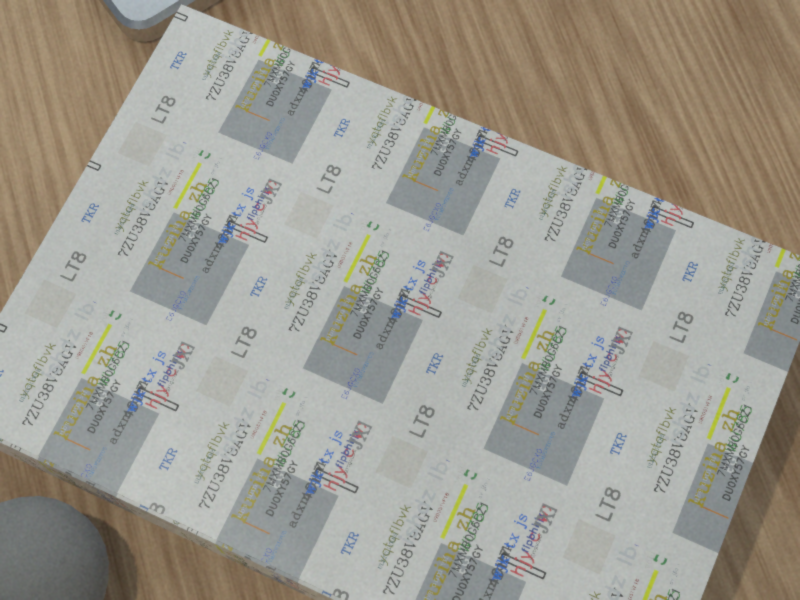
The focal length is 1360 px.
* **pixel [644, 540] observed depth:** 0.370 metres
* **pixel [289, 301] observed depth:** 0.394 metres
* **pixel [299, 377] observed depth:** 0.386 metres
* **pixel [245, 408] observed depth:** 0.384 metres
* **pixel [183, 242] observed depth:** 0.400 metres
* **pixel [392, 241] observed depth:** 0.400 metres
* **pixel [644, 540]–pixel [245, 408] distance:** 0.117 metres
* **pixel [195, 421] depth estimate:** 0.383 metres
